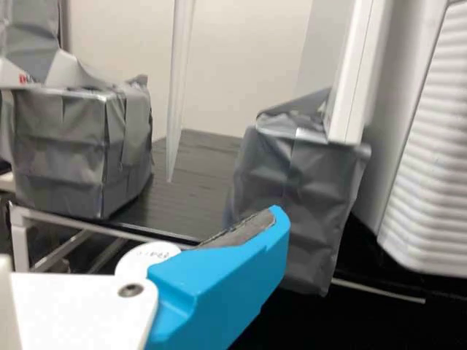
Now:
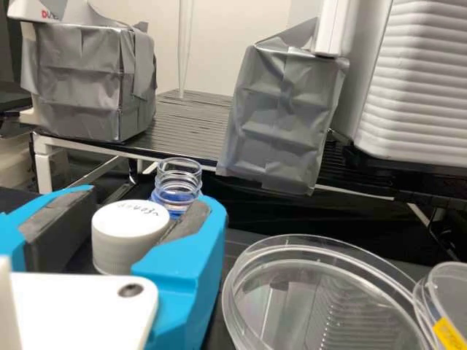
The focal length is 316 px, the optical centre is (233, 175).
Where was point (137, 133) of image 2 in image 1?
[127, 202]
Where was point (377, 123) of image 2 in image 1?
[407, 226]
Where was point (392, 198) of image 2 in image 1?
[424, 301]
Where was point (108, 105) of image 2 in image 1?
[90, 179]
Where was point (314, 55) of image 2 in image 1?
[327, 142]
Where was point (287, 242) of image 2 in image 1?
out of view
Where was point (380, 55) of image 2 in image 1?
[409, 141]
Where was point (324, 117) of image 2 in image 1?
[340, 211]
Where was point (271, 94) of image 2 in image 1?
[276, 181]
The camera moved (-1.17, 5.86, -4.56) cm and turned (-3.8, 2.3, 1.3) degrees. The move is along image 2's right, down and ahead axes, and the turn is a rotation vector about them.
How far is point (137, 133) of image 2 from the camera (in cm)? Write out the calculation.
In image 1: (127, 202)
Lens distortion: small
With the camera's turn undone = (127, 202) rotated by (3.8, -2.3, -1.3) degrees = (114, 184)
Disparity in y = 184 - 133 = 51 px
Pixels from centre = 184 - 175 = 9 px
Depth = (focal length * move down - pixels from centre * move ahead) / disparity = (316 * 5.86 - 9 * (-4.56)) / 51 = (1851.76 - (-41.04)) / 51 = 1892.8 / 51 = 37.1 cm
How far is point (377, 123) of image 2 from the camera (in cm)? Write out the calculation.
In image 1: (407, 226)
Lens distortion: small
With the camera's turn undone = (407, 226) rotated by (3.8, -2.3, -1.3) degrees = (390, 200)
Disparity in y = 200 - 123 = 77 px
Pixels from centre = 200 - 175 = 25 px
Depth = (focal length * move down - pixels from centre * move ahead) / disparity = (316 * 5.86 - 25 * (-4.56)) / 77 = (1851.76 - (-114)) / 77 = 1965.76 / 77 = 25.5 cm
